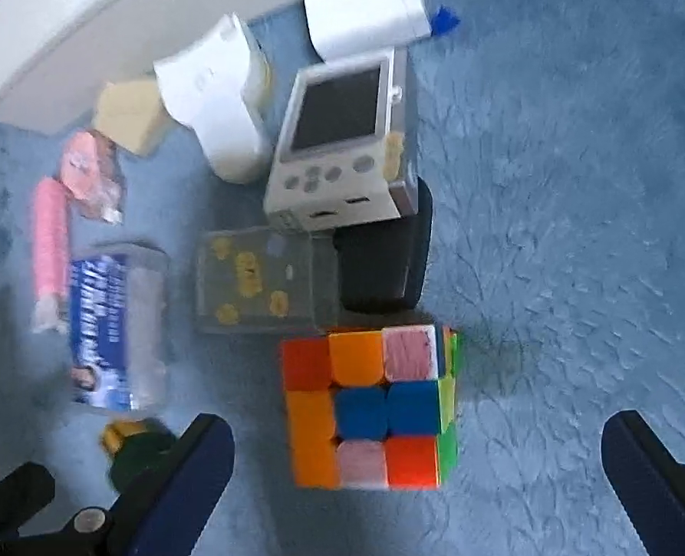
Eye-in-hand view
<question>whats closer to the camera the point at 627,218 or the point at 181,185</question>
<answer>point at 627,218</answer>
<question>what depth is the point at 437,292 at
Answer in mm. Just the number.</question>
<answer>201</answer>
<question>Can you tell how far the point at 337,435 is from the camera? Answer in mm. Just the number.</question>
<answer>158</answer>
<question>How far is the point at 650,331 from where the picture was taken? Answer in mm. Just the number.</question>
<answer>167</answer>
